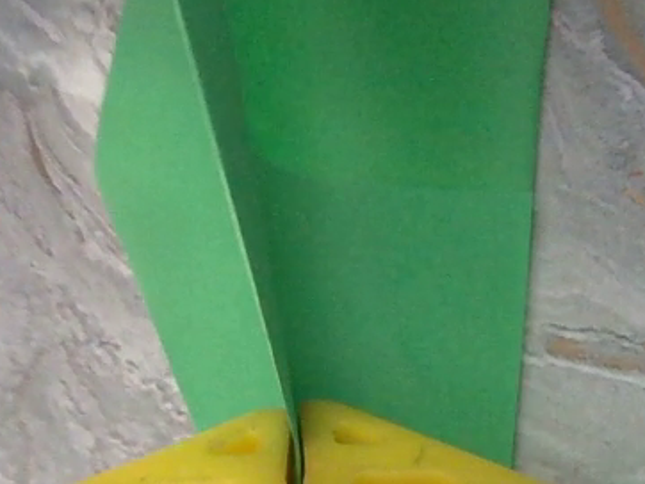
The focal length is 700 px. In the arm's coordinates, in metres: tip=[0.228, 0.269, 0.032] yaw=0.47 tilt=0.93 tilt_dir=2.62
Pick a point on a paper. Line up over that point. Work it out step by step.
Paper: pixel (394, 15)
Spot straight below the gripper: (362, 430)
Gap right in the image ~ 0.013 m
Gap up in the image ~ 0.065 m
Image right, in the arm's axes = (cos(yaw), sin(yaw)) = (cos(0.47), sin(0.47)) = (0.892, 0.453)
Image up, in the arm's axes = (-sin(yaw), cos(yaw)) = (-0.453, 0.892)
Move = gap right * image right + gap up * image up = 0.013 * (0.892, 0.453) + 0.065 * (-0.453, 0.892) = (-0.018, 0.064) m
New position = tip + move = (0.228, 0.269) + (-0.018, 0.064) = (0.210, 0.333) m
Distance to move = sqrt((-0.018)**2 + 0.064**2) = 0.066 m
Lined up to begin with (within 0.02 m)? 0.066 >= 0.02, so no
